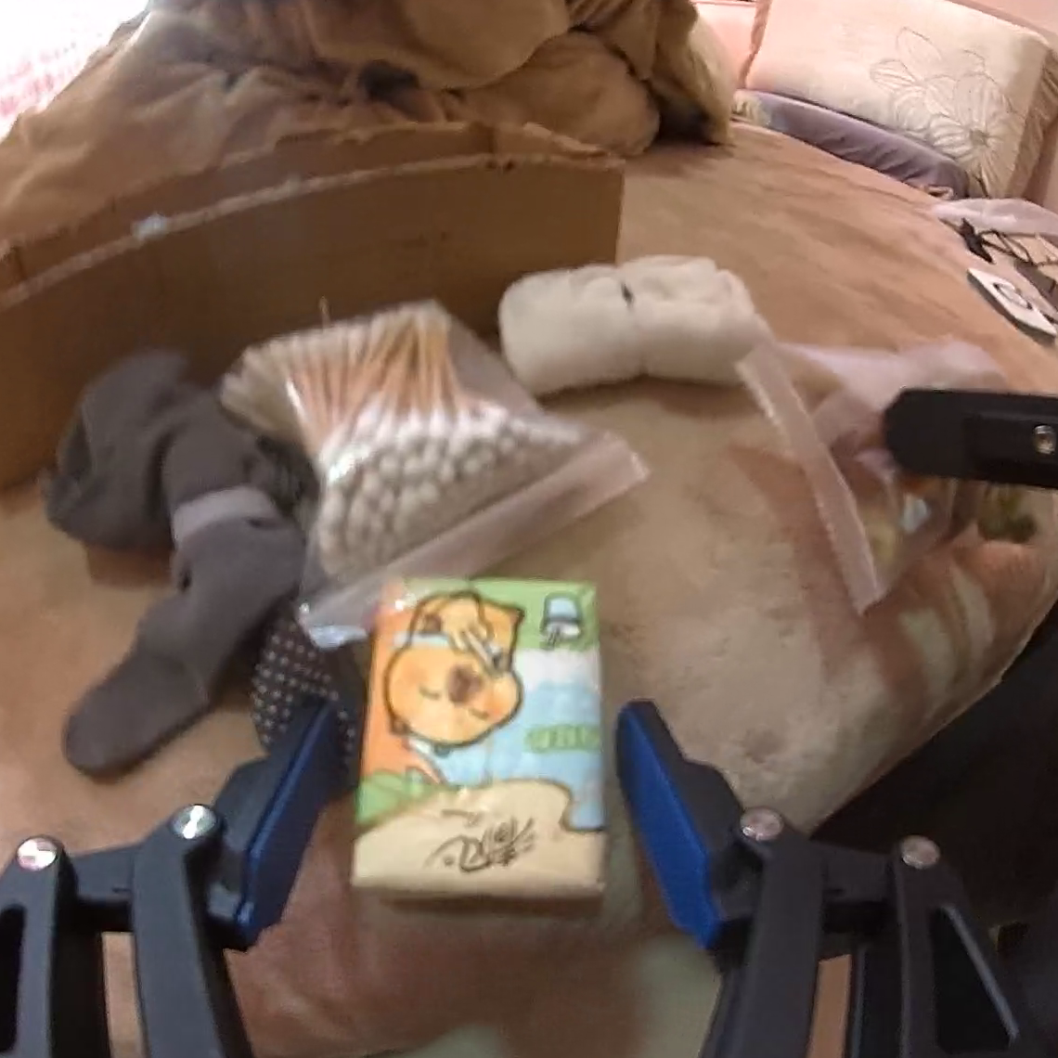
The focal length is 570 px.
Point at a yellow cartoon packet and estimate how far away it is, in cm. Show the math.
Pixel: (484, 757)
Edge pixels: (364, 737), (601, 737)
Span in pixels = 601 - 364 = 237 px
Physical span ≈ 4.4 cm
Depth = focal length × physical span / span in pixels = 570 × 4.4 / 237 = 10.6 cm
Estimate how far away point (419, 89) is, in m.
0.336
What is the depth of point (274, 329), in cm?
16.2
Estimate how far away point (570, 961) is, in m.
0.106
